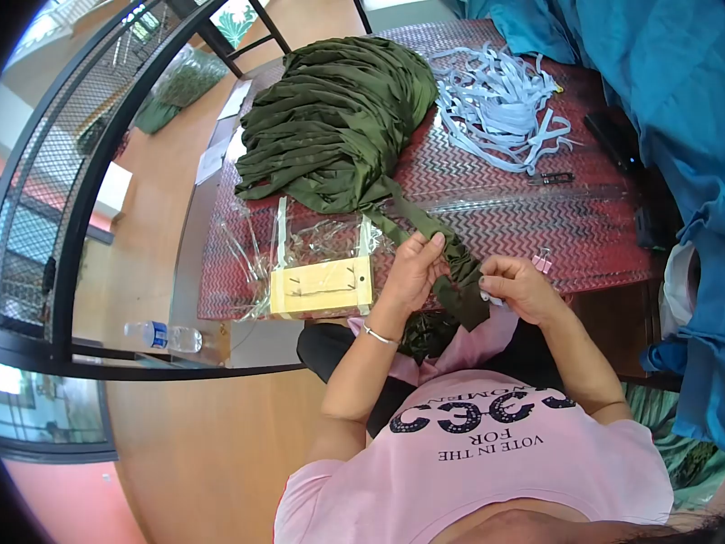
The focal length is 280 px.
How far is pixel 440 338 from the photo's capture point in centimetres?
59.2

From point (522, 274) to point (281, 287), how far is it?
1.323 feet

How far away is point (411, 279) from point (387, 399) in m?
0.37

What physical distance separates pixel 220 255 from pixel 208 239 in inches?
2.85

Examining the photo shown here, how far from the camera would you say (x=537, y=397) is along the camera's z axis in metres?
0.26

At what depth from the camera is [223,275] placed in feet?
1.97

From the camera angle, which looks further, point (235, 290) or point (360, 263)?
point (235, 290)

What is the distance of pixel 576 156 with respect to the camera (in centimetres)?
39.3

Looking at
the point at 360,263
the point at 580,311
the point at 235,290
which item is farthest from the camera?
the point at 580,311

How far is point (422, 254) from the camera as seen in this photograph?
0.35 m

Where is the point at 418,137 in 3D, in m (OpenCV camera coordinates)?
(0.109, -0.273, 0.513)

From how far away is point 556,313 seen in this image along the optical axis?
282 mm

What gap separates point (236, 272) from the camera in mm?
585

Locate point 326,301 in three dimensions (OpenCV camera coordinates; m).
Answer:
(-0.062, 0.050, 0.476)

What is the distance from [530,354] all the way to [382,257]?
380 mm

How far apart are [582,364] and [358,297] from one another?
35.9cm

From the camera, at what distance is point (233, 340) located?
0.59 meters

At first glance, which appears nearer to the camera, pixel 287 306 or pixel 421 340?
pixel 287 306

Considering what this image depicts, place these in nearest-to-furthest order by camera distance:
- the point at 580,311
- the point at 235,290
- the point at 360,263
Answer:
the point at 360,263 → the point at 235,290 → the point at 580,311

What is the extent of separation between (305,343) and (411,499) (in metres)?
0.43

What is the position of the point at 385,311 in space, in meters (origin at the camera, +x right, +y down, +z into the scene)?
(0.030, 0.051, 0.362)

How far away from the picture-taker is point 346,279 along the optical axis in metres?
0.47

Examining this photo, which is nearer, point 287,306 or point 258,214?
point 287,306
